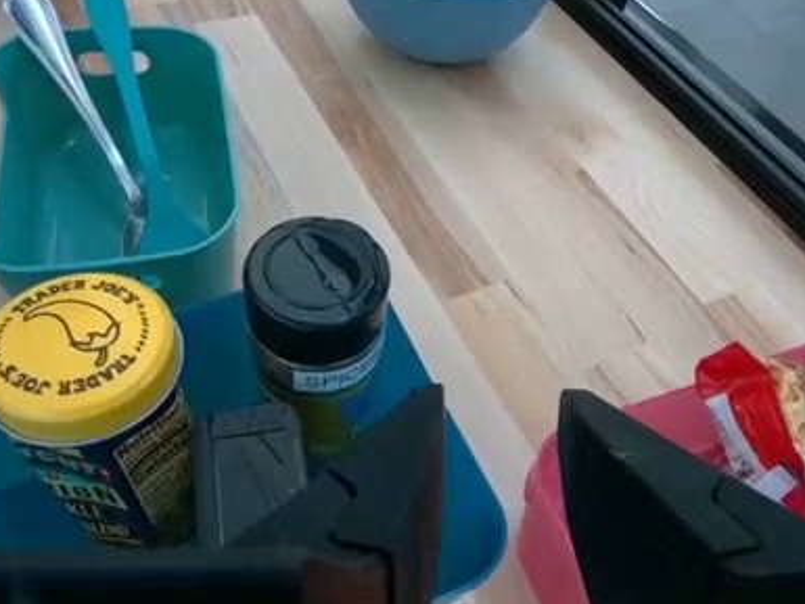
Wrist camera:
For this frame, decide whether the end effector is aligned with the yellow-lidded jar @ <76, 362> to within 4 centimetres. no
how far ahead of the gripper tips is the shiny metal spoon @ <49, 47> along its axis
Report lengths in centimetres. 22.7
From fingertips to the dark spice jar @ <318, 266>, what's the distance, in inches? 4.4
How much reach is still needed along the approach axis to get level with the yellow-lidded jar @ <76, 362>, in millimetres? 58
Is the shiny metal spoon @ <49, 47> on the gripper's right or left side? left
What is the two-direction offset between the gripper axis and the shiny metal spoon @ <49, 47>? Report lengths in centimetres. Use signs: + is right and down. -18.7, -5.5
